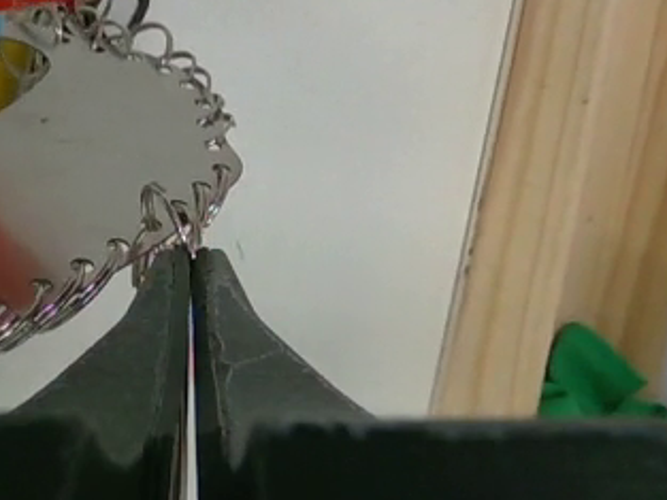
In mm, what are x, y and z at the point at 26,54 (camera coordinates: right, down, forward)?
(-70, -44, 179)

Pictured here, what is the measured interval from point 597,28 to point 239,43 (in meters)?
0.226

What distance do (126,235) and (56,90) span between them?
0.151 feet

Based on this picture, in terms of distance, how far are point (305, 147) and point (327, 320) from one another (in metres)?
0.085

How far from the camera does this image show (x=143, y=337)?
0.100 meters

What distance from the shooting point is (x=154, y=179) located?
16.1cm

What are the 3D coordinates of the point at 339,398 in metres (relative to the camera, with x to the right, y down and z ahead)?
(0.000, 0.015, 0.087)

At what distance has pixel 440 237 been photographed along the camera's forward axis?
0.464 meters

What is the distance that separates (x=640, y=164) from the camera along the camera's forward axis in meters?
0.654

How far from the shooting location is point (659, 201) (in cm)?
65.1

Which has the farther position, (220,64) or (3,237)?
(220,64)

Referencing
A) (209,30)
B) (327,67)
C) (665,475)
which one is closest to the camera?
(665,475)

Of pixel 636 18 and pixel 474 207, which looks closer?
pixel 474 207

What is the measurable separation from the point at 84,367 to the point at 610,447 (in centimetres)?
6.7

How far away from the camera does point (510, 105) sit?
478 millimetres

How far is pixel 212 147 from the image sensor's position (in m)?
0.177

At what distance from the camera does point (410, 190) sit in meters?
0.431

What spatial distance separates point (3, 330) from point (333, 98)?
258 mm

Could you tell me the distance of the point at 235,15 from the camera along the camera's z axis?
0.309 metres

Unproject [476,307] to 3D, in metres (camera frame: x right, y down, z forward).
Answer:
(0.077, 0.031, 0.482)

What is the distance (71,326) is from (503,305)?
26.5 cm

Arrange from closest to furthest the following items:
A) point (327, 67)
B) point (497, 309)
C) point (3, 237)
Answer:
point (3, 237) → point (327, 67) → point (497, 309)
